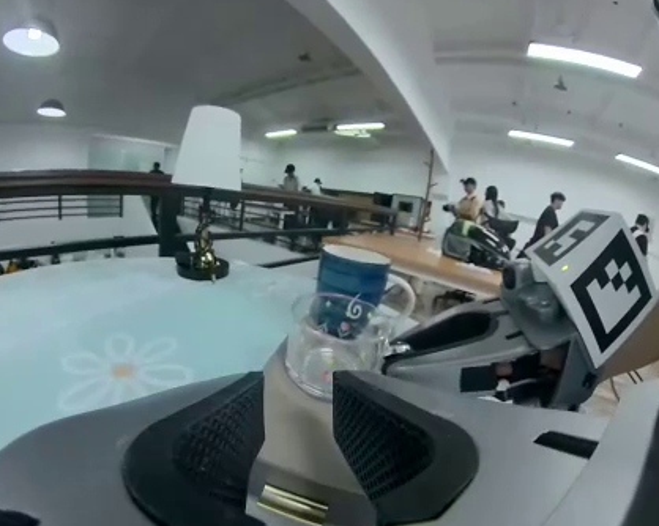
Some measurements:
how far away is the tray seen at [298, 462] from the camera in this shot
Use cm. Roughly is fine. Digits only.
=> 11
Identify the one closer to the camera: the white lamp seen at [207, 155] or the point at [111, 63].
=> white lamp seen at [207, 155]
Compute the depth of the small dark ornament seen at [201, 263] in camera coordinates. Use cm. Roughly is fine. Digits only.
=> 48
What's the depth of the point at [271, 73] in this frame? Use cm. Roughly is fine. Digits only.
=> 361
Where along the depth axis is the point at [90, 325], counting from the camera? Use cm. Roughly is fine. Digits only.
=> 24
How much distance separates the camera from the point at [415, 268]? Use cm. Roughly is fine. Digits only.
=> 110
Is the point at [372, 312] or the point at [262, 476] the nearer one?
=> point at [262, 476]
